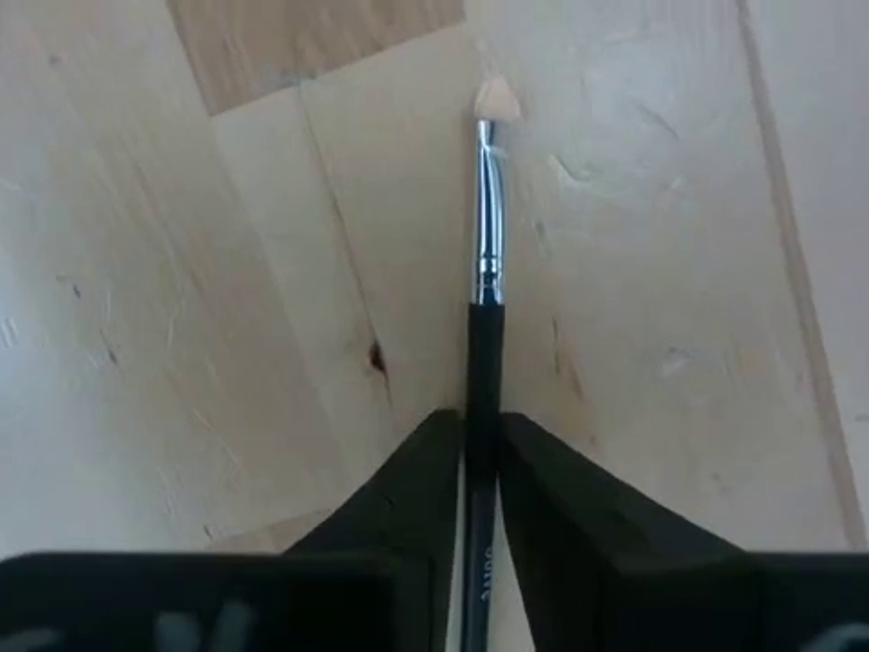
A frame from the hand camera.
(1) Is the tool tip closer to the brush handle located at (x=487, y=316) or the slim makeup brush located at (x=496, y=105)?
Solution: The brush handle
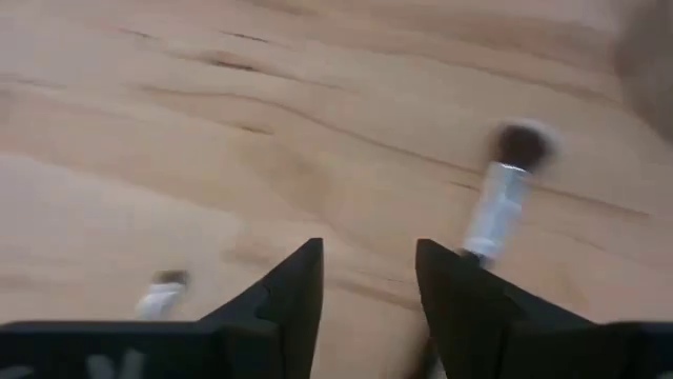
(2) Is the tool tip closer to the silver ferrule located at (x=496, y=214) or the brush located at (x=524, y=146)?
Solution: The silver ferrule
